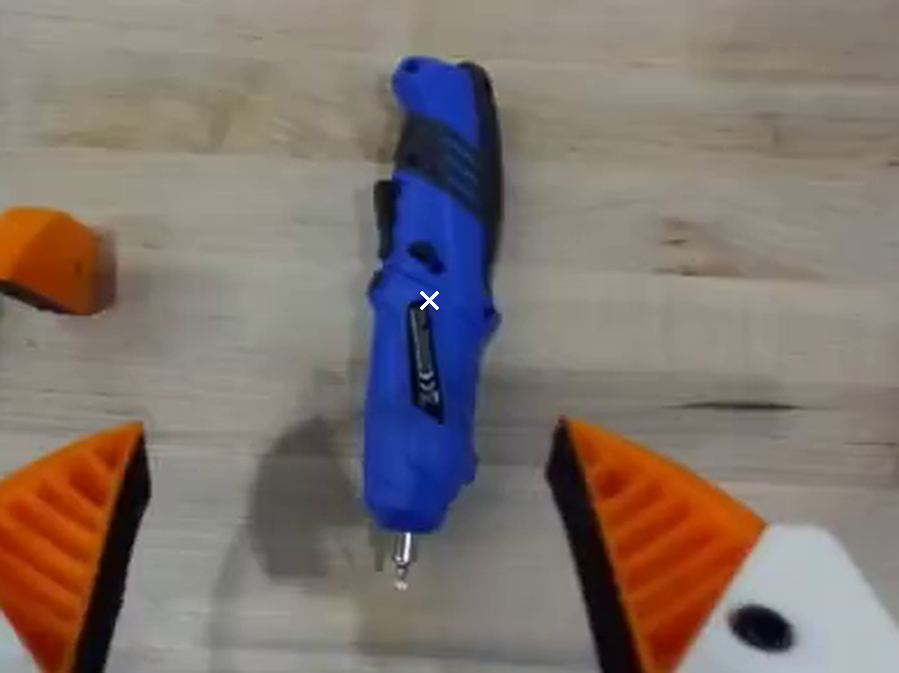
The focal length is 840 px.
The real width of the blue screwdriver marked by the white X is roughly 5.4cm.
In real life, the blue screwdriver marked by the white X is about 20.2cm long.
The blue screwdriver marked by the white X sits 34.8cm from the camera.
